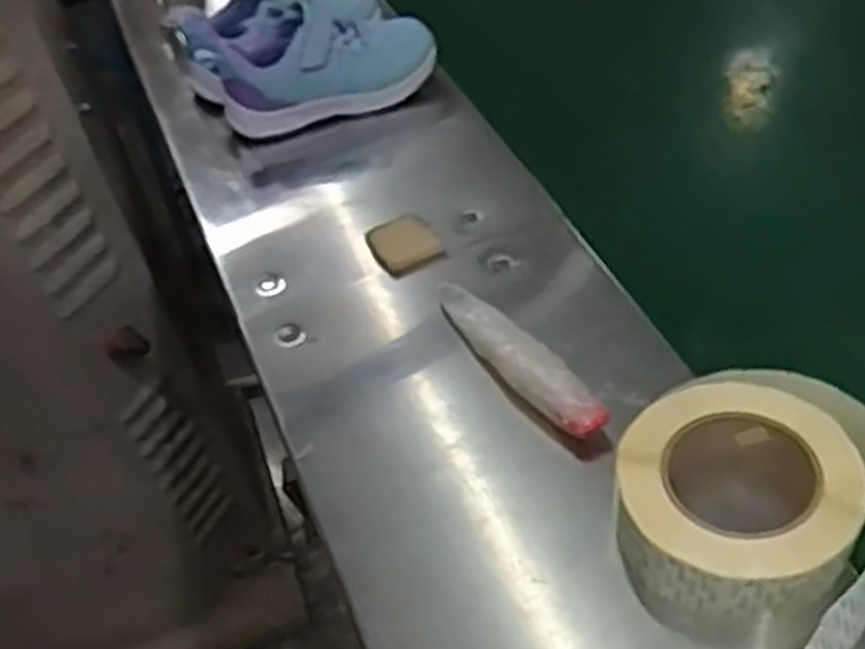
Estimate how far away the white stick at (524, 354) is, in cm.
59.2
